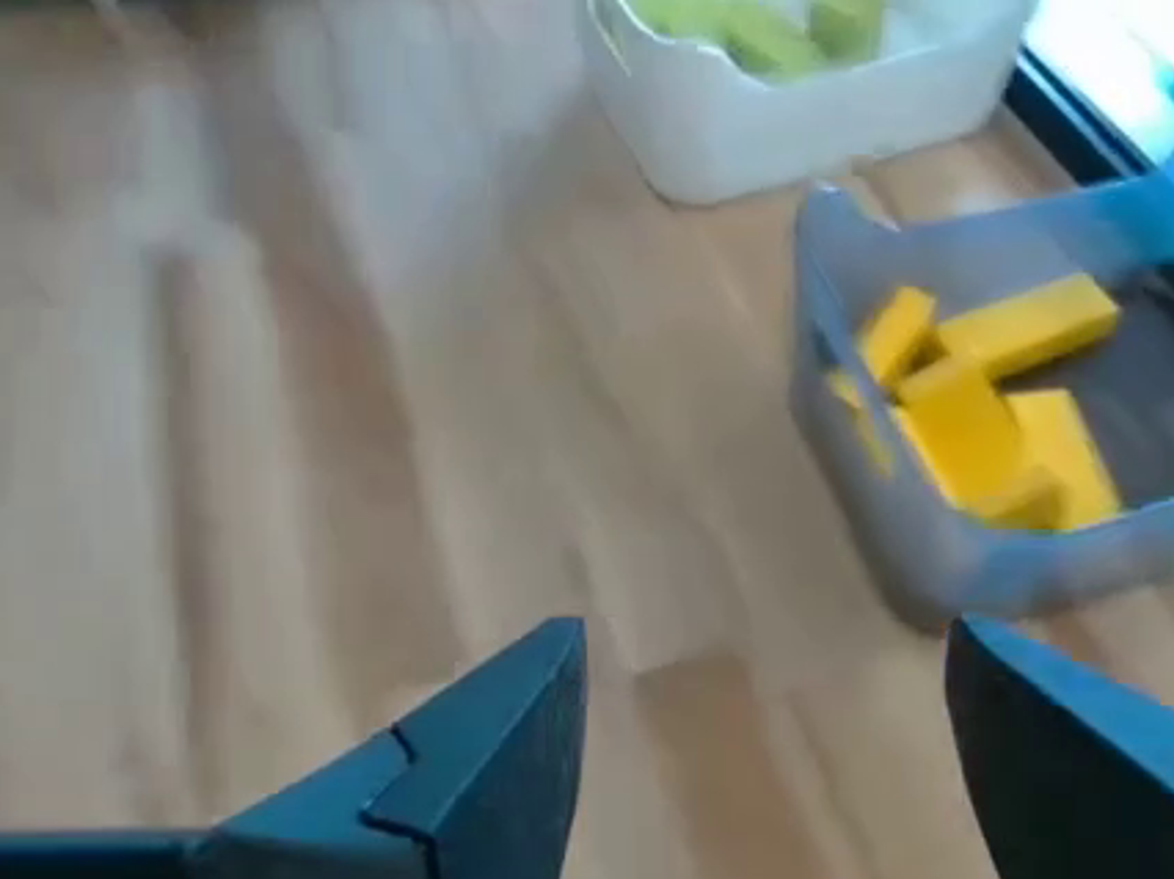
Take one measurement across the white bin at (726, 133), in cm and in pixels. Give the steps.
Real size ≈ 18.7 cm
Edges: (602, 101), (996, 101)
Size in pixels = 996 − 602 = 394 px
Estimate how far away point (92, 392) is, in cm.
33.3
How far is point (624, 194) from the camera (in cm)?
40.5
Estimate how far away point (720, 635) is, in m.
0.29
